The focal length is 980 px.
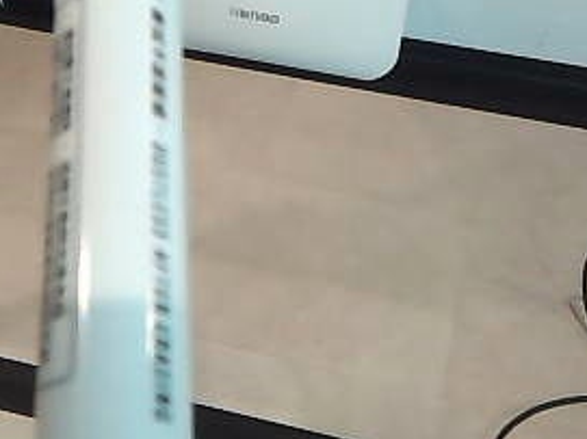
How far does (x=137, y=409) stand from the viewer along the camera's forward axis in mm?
90

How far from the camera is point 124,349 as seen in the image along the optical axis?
9.2cm

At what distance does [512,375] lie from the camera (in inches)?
46.50

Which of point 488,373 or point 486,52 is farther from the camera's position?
point 488,373

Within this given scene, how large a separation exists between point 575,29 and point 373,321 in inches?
32.34

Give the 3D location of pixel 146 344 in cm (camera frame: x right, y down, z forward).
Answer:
(-1.4, 1.2, 9.3)

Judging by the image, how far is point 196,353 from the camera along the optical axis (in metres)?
1.182

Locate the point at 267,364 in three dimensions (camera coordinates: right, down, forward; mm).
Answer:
(-31, 171, 1174)

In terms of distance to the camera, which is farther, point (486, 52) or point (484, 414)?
point (484, 414)

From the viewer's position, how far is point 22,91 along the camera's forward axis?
1534 millimetres

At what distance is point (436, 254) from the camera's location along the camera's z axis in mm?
1314

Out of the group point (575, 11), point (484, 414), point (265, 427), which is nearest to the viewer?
point (575, 11)

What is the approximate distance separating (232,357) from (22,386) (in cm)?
47.2

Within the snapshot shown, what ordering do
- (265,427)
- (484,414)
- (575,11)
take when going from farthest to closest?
(484,414) → (265,427) → (575,11)

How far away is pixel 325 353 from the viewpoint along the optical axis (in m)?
1.191

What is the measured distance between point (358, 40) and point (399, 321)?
83.3 cm

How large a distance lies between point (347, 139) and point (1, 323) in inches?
22.70

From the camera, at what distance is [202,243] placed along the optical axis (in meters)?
1.312

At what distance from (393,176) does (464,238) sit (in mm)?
148

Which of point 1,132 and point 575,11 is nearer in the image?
point 575,11

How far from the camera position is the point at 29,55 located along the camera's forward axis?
160.7 centimetres

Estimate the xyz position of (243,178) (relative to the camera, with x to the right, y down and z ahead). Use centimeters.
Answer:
(-7.1, -5.9, 140.8)

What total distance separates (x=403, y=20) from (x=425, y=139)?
1.043m
